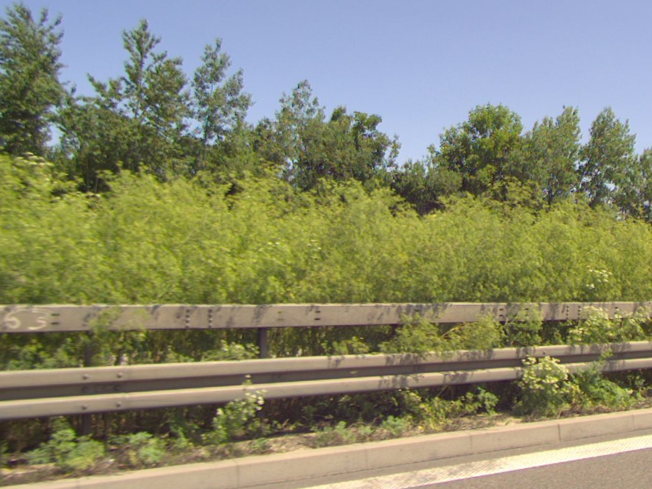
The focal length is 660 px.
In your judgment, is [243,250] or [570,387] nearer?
[243,250]

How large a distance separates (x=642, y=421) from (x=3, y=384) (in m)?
5.58

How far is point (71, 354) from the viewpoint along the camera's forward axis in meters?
5.06

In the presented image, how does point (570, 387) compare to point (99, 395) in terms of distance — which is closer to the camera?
point (99, 395)

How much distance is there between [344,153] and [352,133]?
9.85 ft

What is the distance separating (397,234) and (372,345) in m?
1.25

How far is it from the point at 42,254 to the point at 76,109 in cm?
2652

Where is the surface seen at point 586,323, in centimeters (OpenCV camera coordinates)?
(279, 80, 675)

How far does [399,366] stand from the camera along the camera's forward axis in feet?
19.2

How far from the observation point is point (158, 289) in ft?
18.2

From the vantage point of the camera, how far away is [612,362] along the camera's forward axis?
693cm

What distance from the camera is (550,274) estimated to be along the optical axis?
22.6 ft

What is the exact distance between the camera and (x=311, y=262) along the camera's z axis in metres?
6.14

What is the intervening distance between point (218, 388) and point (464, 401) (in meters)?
2.32

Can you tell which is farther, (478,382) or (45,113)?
(45,113)

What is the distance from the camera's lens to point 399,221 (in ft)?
21.1

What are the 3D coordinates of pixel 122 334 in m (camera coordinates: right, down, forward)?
(-1.53, 0.66, 5.25)

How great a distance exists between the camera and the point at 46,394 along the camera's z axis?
474cm

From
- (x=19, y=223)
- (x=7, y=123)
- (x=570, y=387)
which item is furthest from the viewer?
(x=7, y=123)

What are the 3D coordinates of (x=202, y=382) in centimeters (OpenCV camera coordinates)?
(-93, 102, 517)

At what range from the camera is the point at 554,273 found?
720cm

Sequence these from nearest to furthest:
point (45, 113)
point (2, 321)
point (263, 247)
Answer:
1. point (2, 321)
2. point (263, 247)
3. point (45, 113)

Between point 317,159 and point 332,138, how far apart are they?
300 centimetres
